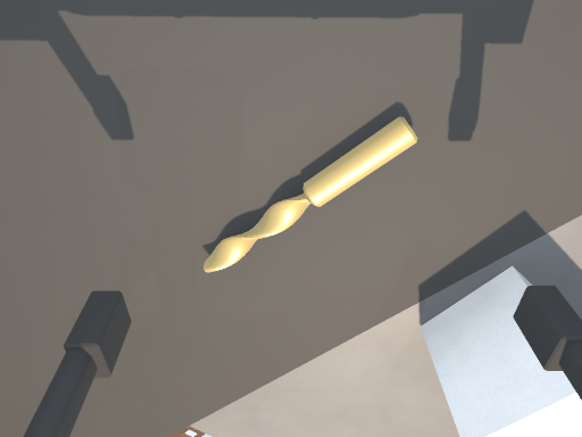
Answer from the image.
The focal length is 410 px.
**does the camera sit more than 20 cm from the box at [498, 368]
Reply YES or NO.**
NO

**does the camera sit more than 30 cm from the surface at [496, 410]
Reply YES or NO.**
NO

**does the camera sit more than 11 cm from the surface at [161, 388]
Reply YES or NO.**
YES

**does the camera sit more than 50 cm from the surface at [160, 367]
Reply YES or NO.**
NO

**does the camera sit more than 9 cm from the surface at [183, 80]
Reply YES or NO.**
YES

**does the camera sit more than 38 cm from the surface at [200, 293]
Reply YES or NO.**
NO

